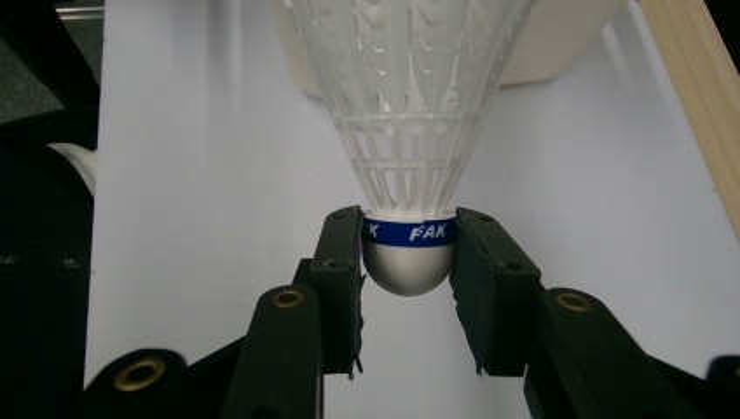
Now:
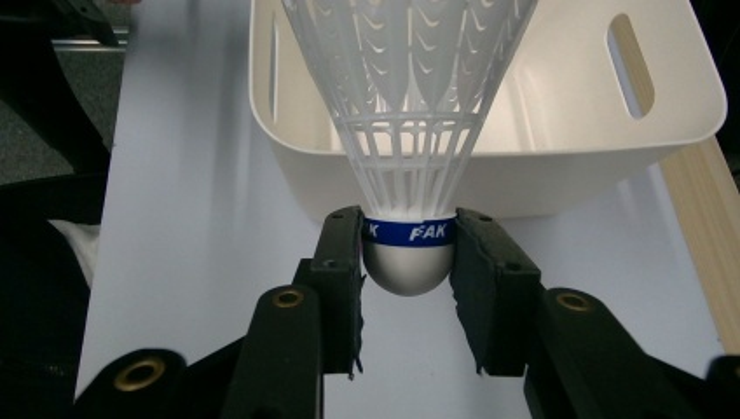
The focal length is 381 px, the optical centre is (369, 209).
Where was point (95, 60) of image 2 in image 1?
[75, 28]
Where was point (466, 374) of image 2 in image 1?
hidden
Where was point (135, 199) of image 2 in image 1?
[130, 92]
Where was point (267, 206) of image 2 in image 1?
[263, 91]
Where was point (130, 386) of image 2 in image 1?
on the gripper
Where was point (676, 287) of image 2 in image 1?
[672, 143]
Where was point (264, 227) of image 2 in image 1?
[261, 110]
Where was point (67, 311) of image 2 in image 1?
[75, 209]
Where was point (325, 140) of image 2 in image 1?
hidden
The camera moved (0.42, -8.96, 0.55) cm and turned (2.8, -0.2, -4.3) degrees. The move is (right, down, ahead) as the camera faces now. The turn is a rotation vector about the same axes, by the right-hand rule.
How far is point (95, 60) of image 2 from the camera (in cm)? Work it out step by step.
In image 1: (75, 28)
Lens distortion: small
Corrected for the turn = (75, 28) rotated by (-2.8, 0.2, 4.3) degrees = (97, 30)
Disparity in y = 30 − 60 = -30 px
Pixels from centre = 30 − 209 = -179 px
Depth = (focal length × move down − pixels from centre × move ahead) ÷ disparity = (381 × (-8.96) − (-179) × 0.55) ÷ (-30) = (-3413.76 − (-98.45)) ÷ (-30) = -3315.31 ÷ (-30) = 110.5 cm
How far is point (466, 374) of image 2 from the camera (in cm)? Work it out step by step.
In image 1: hidden, so can't triangulate
Depth ≈ 29.2 cm
